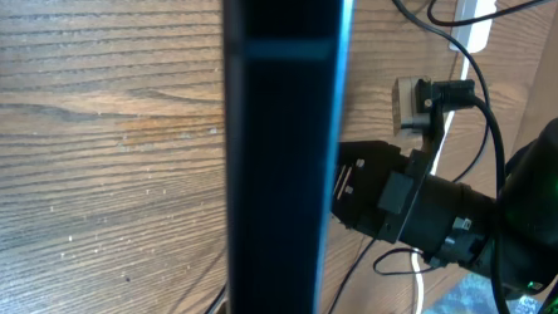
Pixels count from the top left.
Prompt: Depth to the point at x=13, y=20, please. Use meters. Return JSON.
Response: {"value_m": 0.182}

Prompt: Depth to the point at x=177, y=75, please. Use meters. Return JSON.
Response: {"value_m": 0.252}

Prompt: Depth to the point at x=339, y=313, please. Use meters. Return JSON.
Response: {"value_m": 0.511}

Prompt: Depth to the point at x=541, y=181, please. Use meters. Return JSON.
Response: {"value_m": 0.247}

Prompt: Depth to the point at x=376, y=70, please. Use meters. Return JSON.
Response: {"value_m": 0.413}

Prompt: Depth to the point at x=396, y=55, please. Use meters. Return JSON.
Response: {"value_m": 0.433}

